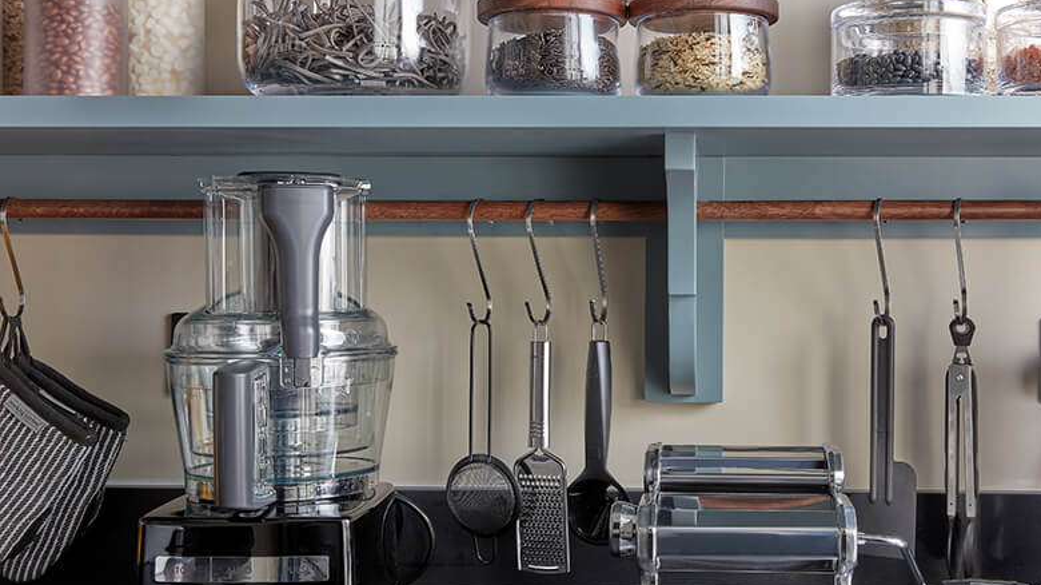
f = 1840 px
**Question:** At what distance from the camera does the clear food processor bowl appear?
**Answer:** 1.57 m

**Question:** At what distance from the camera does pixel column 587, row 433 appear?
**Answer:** 1.69 m

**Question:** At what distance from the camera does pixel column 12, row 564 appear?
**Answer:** 1.64 m

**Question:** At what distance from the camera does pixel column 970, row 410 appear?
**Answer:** 1.69 m

